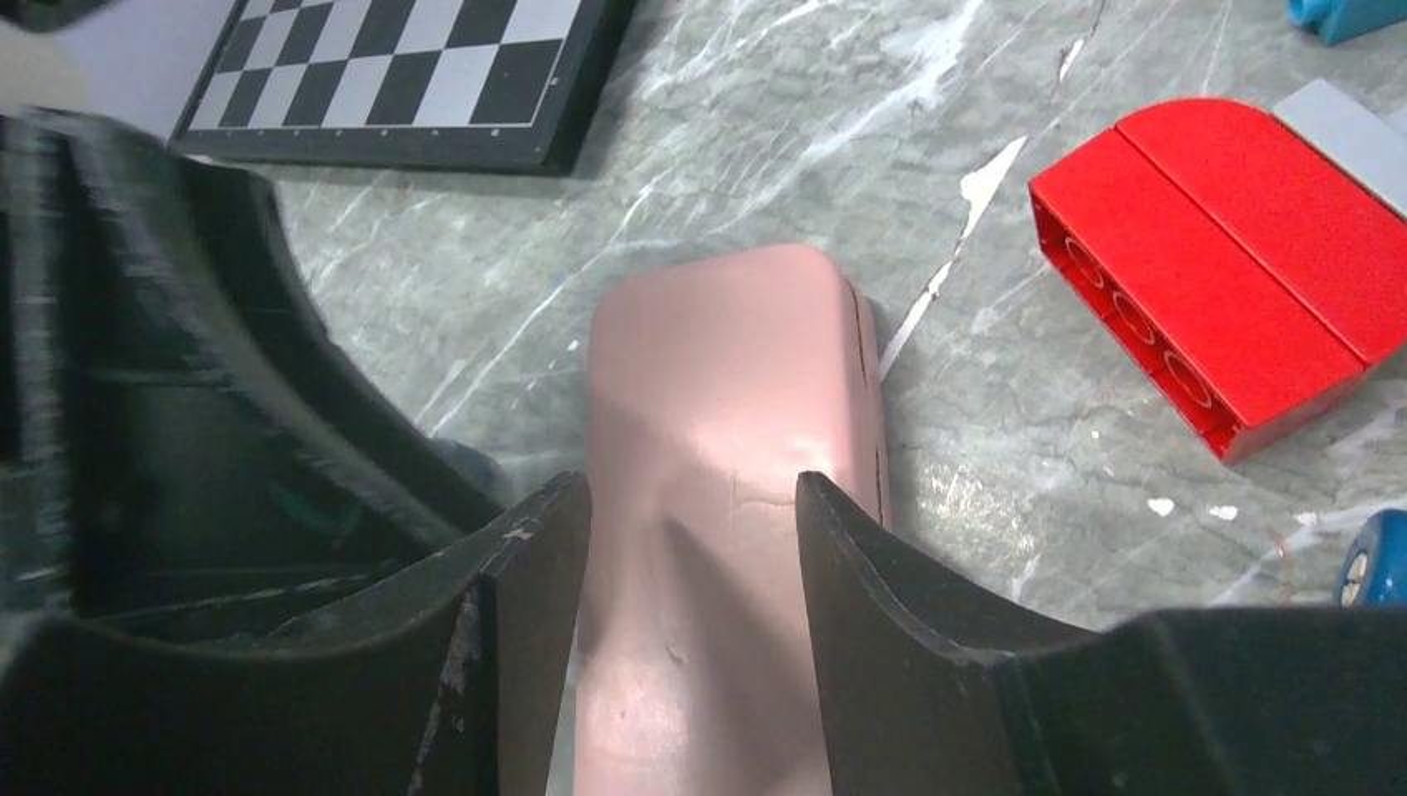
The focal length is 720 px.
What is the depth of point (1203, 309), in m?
0.127
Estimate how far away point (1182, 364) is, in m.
0.140
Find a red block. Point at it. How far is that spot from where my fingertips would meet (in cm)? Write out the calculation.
Where the fingertips would meet: pixel (688, 485), depth ≈ 14.9 cm
Red block: pixel (1228, 252), depth ≈ 12.7 cm
Forward = object depth - fingertip depth = 12.7 - 14.9 = -2.2 cm
Right of the fingertips ≈ 9.7 cm
Down from the fingertips ≈ -4.4 cm
Total distance = sqrt(forward^2 + right^2 + down^2) = sqrt((-2.2)^2 + 9.7^2 + (-4.4)^2) = 10.9 cm
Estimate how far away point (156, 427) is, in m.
0.118
